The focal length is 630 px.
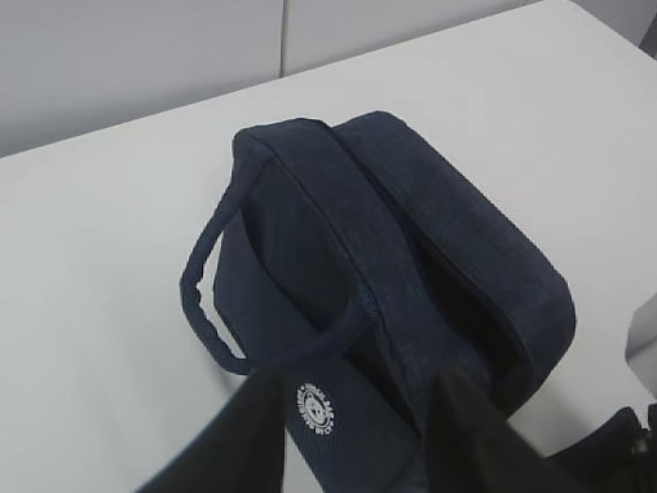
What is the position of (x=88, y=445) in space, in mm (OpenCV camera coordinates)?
(-159, 132, 429)

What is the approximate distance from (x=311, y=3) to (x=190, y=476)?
0.583 meters

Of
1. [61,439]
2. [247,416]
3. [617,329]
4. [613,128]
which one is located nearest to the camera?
[247,416]

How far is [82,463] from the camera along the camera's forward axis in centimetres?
42.2

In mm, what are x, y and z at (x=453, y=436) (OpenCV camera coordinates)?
(19, 28, 95)

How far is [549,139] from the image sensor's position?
0.667m

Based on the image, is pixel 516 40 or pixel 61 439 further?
pixel 516 40

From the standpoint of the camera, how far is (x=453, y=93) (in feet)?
2.274

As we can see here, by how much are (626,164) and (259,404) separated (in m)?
0.651

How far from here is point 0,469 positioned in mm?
415

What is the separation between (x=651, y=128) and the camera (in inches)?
27.52

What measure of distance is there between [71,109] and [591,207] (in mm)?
488

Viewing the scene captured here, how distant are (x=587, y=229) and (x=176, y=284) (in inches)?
14.88

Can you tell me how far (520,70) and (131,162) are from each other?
448mm

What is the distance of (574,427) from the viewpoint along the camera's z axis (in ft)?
1.563

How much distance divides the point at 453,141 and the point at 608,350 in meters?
0.252

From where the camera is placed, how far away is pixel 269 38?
2.004 feet

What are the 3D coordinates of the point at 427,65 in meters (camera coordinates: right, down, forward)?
(0.112, -0.205, 0.719)

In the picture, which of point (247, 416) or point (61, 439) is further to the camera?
point (61, 439)

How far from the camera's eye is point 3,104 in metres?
0.517

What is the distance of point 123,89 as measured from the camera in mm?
572

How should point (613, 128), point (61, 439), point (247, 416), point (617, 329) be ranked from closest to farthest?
point (247, 416)
point (61, 439)
point (617, 329)
point (613, 128)

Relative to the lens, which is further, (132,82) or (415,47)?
(415,47)
